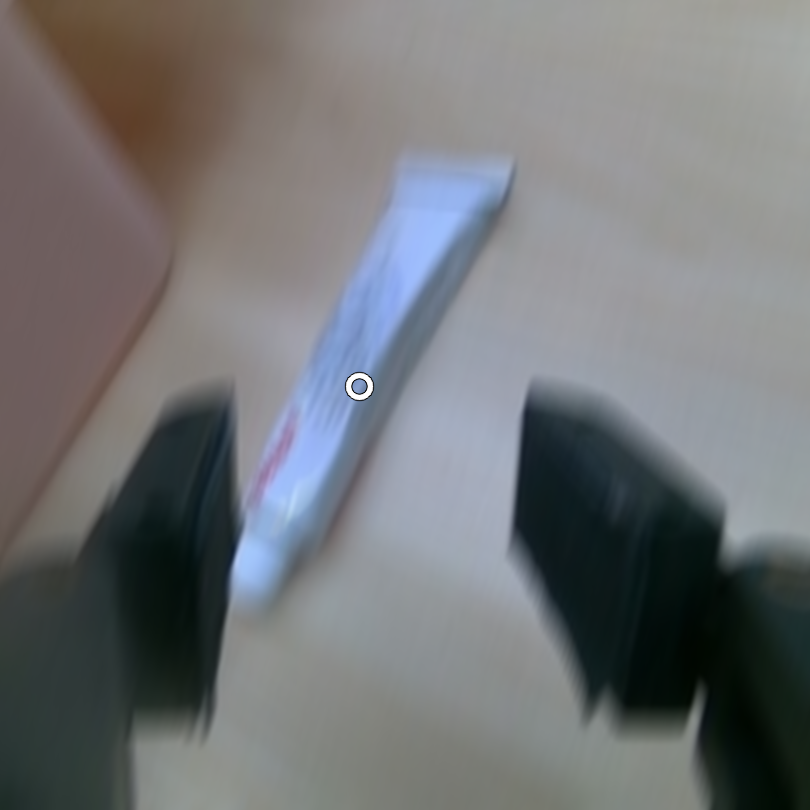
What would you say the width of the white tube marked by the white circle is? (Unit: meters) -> 0.024 m.
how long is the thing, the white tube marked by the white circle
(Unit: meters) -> 0.126 m.
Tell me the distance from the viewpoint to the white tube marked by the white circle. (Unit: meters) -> 0.179 m.
